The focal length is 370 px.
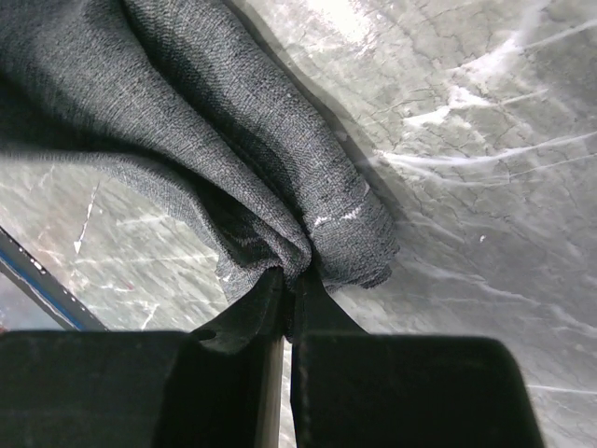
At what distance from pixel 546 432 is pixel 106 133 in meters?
0.210

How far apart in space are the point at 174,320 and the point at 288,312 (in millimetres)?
198

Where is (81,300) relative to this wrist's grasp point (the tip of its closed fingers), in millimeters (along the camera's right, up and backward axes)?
(-222, -61, -220)

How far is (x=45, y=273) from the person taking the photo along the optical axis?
1.234 feet

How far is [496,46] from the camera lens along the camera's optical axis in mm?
87

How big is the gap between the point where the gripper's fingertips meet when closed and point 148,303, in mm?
185

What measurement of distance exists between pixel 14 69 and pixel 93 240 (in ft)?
0.532

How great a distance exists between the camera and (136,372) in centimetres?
3.2

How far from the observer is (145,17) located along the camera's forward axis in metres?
0.114

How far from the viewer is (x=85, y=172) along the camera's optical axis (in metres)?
0.216

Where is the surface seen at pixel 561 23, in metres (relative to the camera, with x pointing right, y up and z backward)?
(0.056, 0.043, -0.079)

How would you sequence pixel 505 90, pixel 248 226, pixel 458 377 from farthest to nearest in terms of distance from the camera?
pixel 248 226 → pixel 505 90 → pixel 458 377

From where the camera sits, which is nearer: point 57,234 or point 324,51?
point 324,51

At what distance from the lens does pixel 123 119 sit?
0.121m

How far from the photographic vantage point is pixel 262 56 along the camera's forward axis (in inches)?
4.45

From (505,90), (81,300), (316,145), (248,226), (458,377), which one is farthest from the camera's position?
(81,300)

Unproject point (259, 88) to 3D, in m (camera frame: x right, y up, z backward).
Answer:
(-0.014, 0.042, -0.114)

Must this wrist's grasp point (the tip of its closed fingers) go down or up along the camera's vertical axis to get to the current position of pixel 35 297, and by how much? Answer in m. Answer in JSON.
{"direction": "down", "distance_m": 0.072}

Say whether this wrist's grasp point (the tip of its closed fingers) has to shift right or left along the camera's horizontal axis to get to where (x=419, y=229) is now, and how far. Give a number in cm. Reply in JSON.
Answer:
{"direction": "right", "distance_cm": 4.5}

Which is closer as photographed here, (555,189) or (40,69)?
(555,189)

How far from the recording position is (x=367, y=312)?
0.164m

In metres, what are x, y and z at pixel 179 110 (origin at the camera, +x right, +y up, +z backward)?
(-0.041, 0.036, -0.119)

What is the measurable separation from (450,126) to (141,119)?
0.316ft

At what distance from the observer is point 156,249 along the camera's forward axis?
0.228m

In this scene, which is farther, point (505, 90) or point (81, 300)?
point (81, 300)

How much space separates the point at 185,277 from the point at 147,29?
0.498 feet

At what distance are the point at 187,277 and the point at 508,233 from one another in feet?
0.600
